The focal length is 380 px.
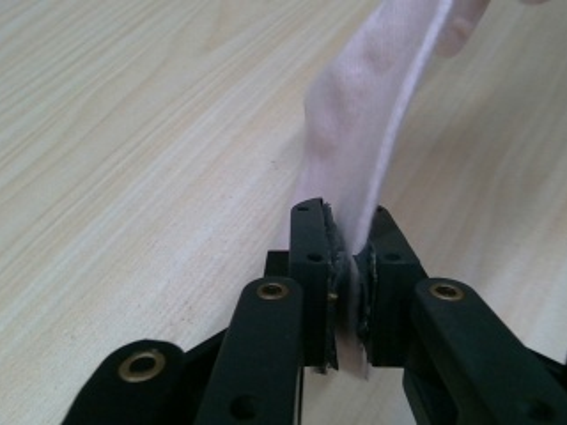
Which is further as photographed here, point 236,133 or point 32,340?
point 236,133

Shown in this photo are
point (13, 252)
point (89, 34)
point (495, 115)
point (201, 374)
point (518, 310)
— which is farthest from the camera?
point (89, 34)

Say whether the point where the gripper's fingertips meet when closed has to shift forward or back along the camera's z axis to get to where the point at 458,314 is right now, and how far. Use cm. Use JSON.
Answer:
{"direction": "back", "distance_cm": 4.7}

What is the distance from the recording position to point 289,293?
0.071 metres

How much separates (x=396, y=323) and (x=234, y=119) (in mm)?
139

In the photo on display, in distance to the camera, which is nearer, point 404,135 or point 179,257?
point 179,257

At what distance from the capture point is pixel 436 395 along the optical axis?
2.69 inches

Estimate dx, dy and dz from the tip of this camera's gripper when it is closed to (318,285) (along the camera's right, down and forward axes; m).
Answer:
(-0.009, 0.009, -0.033)

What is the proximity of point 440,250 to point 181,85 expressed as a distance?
15.2cm

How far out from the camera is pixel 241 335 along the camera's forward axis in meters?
0.062

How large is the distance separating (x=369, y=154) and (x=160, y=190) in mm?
108

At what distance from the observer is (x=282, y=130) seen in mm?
185

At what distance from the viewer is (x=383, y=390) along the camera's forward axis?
4.91 inches

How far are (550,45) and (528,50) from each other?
0.014 meters

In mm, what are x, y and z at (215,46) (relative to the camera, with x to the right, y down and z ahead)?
(-38, -94, 219)

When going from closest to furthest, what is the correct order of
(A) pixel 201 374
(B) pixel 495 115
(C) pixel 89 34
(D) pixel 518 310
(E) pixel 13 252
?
(A) pixel 201 374 < (D) pixel 518 310 < (E) pixel 13 252 < (B) pixel 495 115 < (C) pixel 89 34

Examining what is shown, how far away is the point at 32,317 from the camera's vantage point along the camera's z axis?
146 mm

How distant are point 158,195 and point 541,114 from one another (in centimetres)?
18.5

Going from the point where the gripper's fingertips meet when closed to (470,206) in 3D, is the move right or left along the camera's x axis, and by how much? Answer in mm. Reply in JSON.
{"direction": "right", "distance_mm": 63}

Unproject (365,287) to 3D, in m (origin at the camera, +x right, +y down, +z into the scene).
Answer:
(0.018, 0.016, 0.083)

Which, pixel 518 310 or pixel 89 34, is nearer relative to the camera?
pixel 518 310

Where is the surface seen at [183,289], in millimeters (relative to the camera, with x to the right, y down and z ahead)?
(-38, 29, 148)

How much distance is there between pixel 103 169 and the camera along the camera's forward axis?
179mm

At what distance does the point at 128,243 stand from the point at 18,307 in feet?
0.147

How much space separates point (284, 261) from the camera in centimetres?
9.2

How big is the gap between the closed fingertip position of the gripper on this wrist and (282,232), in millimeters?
47

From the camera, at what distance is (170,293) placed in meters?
0.147
